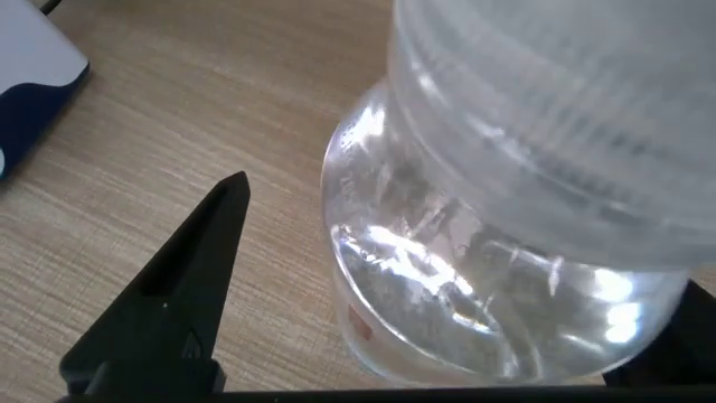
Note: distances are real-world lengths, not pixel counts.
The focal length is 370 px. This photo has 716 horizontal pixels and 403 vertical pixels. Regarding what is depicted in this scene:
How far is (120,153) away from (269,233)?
0.108 metres

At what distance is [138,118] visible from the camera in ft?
0.768

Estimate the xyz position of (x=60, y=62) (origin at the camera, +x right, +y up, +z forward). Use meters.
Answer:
(-0.179, 0.083, 0.218)

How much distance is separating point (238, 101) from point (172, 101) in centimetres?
4.3

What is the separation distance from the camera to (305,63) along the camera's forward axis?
255mm

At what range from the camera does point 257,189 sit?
22.1 cm

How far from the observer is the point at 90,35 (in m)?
0.255

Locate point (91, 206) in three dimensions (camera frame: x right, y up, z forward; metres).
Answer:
(-0.156, -0.004, 0.212)

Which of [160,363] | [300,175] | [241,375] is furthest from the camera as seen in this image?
[300,175]

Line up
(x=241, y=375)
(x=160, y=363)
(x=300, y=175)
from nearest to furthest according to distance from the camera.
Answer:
1. (x=160, y=363)
2. (x=241, y=375)
3. (x=300, y=175)

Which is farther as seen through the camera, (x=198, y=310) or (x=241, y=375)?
(x=241, y=375)

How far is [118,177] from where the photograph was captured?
21.9cm

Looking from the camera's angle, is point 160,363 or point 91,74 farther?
point 91,74

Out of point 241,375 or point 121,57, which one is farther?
point 121,57

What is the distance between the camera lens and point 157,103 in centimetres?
23.8

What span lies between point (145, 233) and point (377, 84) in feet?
0.569

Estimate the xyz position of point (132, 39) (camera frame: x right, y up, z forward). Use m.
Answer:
(-0.159, 0.113, 0.256)

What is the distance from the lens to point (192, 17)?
0.870 ft

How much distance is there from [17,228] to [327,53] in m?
0.217

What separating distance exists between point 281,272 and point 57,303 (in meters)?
0.119

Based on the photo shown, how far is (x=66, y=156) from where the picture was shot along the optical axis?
222 mm

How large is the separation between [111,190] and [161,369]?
191 mm

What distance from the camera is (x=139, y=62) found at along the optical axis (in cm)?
24.9
